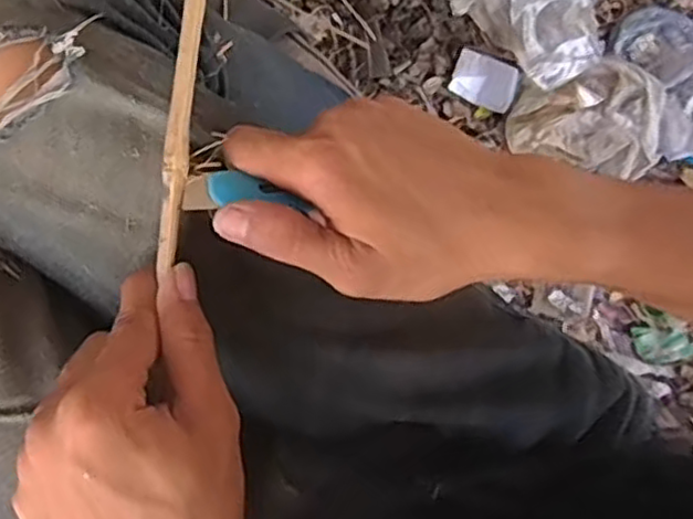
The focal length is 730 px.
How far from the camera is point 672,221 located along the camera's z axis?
13.96 inches

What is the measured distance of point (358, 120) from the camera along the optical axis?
33.0 cm

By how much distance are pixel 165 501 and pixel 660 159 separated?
0.73 metres

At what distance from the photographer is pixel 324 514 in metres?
0.41

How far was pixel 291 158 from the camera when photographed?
32.0cm

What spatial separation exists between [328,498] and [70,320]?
0.17 metres

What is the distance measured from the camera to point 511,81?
820 millimetres

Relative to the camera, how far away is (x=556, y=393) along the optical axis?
1.411 ft

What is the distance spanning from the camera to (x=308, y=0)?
79.9 centimetres

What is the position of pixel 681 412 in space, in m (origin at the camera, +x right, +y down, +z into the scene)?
(0.317, 0.140, 0.825)

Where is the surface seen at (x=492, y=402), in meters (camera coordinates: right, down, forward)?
(0.070, 0.069, 0.411)

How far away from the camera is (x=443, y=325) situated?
15.75 inches

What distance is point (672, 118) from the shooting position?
856 millimetres

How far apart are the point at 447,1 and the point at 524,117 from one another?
0.505 feet

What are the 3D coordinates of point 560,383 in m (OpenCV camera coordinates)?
(0.110, 0.062, 0.436)

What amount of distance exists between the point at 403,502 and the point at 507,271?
0.14 meters
